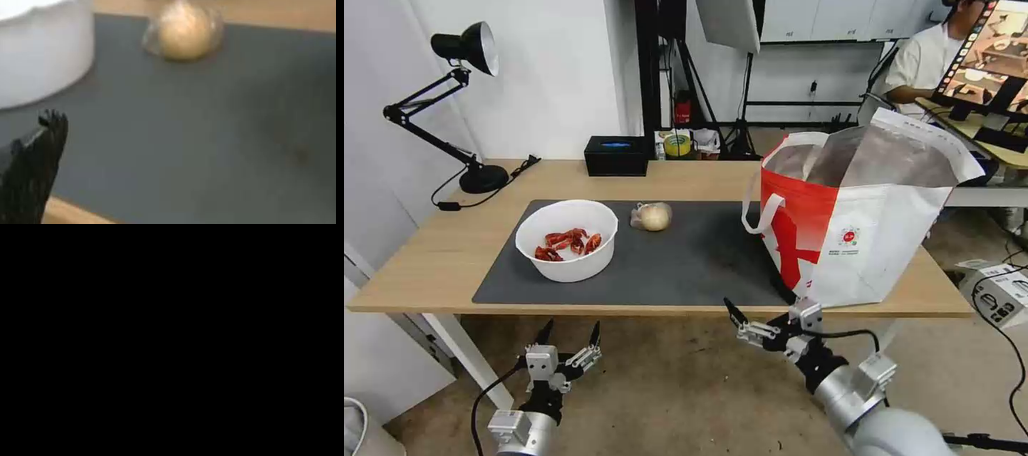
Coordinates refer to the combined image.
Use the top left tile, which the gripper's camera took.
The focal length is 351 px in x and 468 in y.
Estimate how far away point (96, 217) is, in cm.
30.4
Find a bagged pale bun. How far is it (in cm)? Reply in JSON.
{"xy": [185, 30], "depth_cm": 48.7}
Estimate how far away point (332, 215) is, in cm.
27.5
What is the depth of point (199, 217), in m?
0.290
